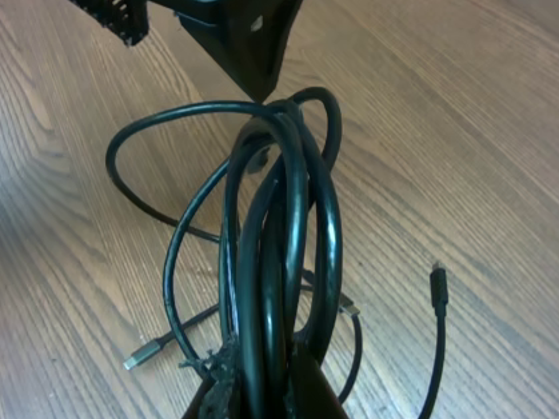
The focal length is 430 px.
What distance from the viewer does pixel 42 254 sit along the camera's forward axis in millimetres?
415

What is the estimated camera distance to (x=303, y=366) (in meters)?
0.078

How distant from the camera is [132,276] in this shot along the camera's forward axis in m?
0.395

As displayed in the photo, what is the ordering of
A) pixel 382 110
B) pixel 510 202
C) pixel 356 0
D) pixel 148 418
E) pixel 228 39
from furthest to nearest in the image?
pixel 356 0 → pixel 382 110 → pixel 510 202 → pixel 148 418 → pixel 228 39

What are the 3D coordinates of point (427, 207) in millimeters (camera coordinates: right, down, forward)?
(137, -2, 401)

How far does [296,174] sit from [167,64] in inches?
18.84

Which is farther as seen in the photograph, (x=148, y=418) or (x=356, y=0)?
(x=356, y=0)

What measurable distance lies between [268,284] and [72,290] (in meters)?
0.367

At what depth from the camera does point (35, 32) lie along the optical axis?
1.867 ft

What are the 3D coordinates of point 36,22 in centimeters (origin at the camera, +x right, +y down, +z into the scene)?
(-33.0, -25.5, 57.9)

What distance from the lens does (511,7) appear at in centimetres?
51.0

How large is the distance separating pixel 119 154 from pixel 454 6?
1.415 feet

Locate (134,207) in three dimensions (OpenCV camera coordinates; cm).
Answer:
(-14.4, -0.2, 42.8)

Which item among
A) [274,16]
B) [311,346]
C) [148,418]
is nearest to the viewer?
[311,346]

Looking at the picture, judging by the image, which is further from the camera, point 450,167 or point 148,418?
point 450,167

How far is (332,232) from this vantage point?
0.094m

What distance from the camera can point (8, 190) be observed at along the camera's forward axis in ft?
1.489

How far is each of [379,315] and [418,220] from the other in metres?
0.096

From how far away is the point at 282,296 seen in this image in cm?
8.5

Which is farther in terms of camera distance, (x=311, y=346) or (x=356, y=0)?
(x=356, y=0)

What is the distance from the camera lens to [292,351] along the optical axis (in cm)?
8.3

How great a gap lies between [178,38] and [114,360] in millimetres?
383

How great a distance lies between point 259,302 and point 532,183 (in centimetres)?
40.2
